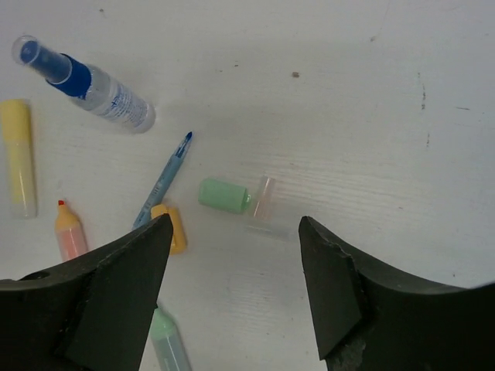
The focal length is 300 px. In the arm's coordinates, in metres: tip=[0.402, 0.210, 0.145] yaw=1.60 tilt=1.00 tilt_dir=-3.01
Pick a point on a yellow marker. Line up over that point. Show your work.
Yellow marker: pixel (14, 110)
Where the gripper would land: (263, 223)
Error right in the picture ≈ -0.240 m
Error up in the picture ≈ 0.106 m
Picture right, in the arm's axes = (cos(yaw), sin(yaw)) = (cos(1.60), sin(1.60)) = (-0.029, 1.000)
Picture up, in the arm's axes = (-sin(yaw), cos(yaw)) = (-1.000, -0.029)
Move = error right * picture right + error up * picture up = -0.240 * (-0.029, 1.000) + 0.106 * (-1.000, -0.029) = (-0.099, -0.243) m
Target = tip + move = (0.402, 0.210) + (-0.099, -0.243) = (0.303, -0.033) m
Length of the move = sqrt((-0.099)^2 + (-0.243)^2) = 0.262 m
Lined up to begin with (within 0.02 m)? 0.262 >= 0.02, so no
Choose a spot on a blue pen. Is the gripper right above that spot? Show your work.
Blue pen: pixel (172, 166)
Where the gripper would land: (263, 223)
Error right in the picture ≈ -0.082 m
Error up in the picture ≈ 0.050 m
Picture right, in the arm's axes = (cos(yaw), sin(yaw)) = (cos(1.60), sin(1.60)) = (-0.029, 1.000)
Picture up, in the arm's axes = (-sin(yaw), cos(yaw)) = (-1.000, -0.029)
Move = error right * picture right + error up * picture up = -0.082 * (-0.029, 1.000) + 0.050 * (-1.000, -0.029) = (-0.048, -0.083) m
Target = tip + move = (0.402, 0.210) + (-0.048, -0.083) = (0.354, 0.127) m
Length of the move = sqrt((-0.048)^2 + (-0.083)^2) = 0.096 m
Lined up (within 0.02 m)? 0.096 >= 0.02, so no
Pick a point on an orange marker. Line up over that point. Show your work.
Orange marker: pixel (71, 239)
Where the gripper would land: (263, 223)
Error right in the picture ≈ -0.179 m
Error up in the picture ≈ -0.018 m
Picture right, in the arm's axes = (cos(yaw), sin(yaw)) = (cos(1.60), sin(1.60)) = (-0.029, 1.000)
Picture up, in the arm's axes = (-sin(yaw), cos(yaw)) = (-1.000, -0.029)
Move = error right * picture right + error up * picture up = -0.179 * (-0.029, 1.000) + (-0.018) * (-1.000, -0.029) = (0.023, -0.178) m
Target = tip + move = (0.402, 0.210) + (0.023, -0.178) = (0.425, 0.032) m
Length of the move = sqrt(0.023^2 + (-0.178)^2) = 0.179 m
Lined up to begin with (within 0.02 m)? 0.179 >= 0.02, so no
